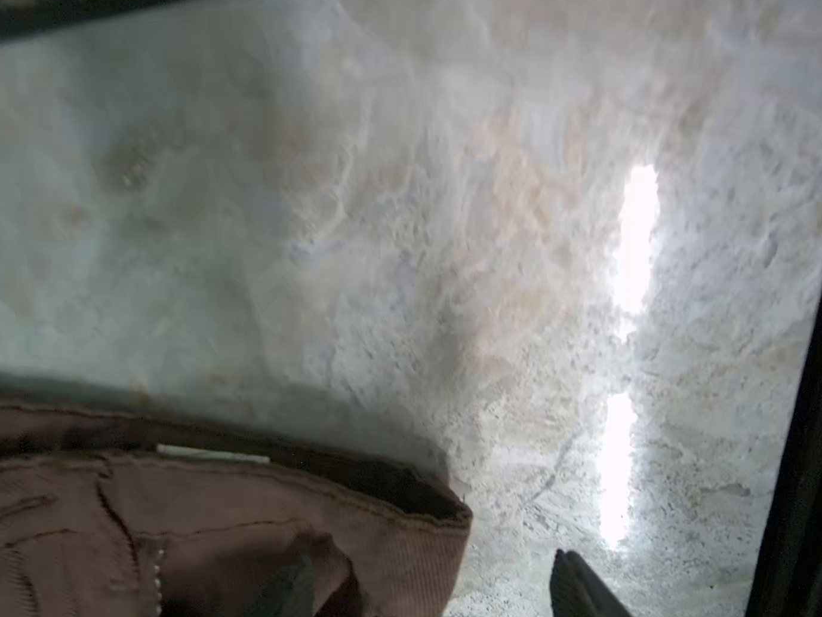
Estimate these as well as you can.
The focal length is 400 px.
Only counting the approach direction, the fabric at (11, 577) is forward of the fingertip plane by 0.037 m.
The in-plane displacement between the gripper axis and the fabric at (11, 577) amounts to 0.154 m to the left and 0.052 m down.
